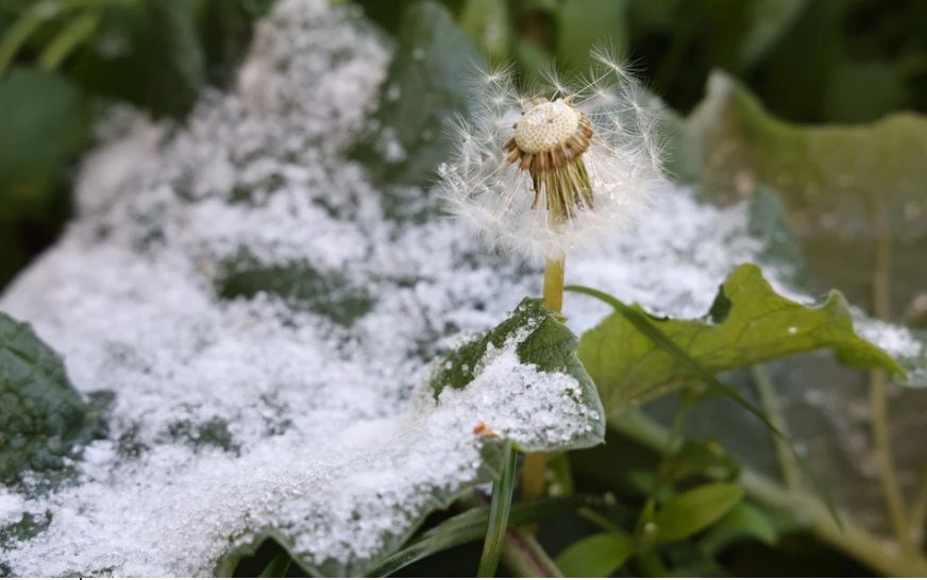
[INFO] the green stem located at 882,385 breadth: 0.4 cm
